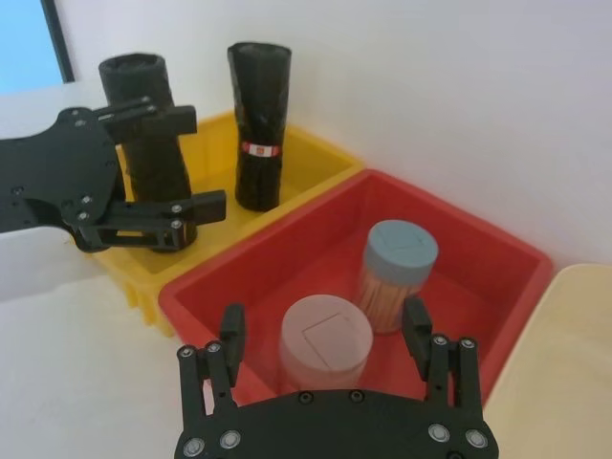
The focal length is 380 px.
Could you estimate how far the point at <512, 47> is from the camera?
[A] 0.19 metres [B] 0.40 metres [C] 0.28 metres [D] 0.13 metres
Answer: C
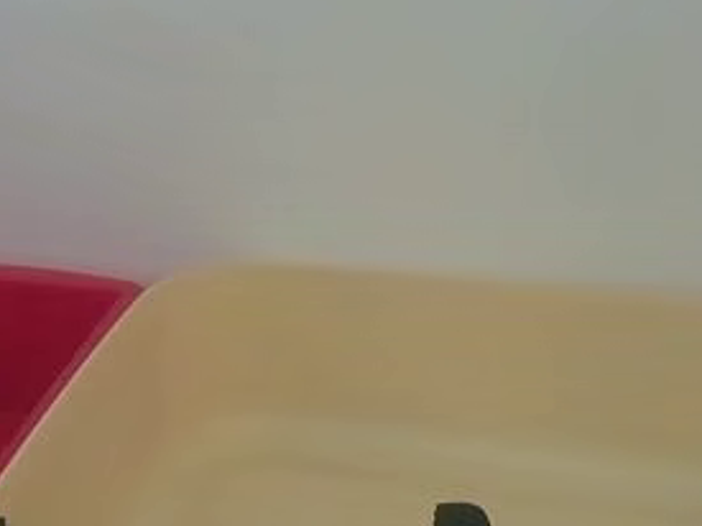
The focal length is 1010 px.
Could you estimate how far the point at <333, 501> is from the camera?
[A] 0.38 metres [B] 1.07 metres [C] 1.79 metres [D] 0.64 metres
Answer: A
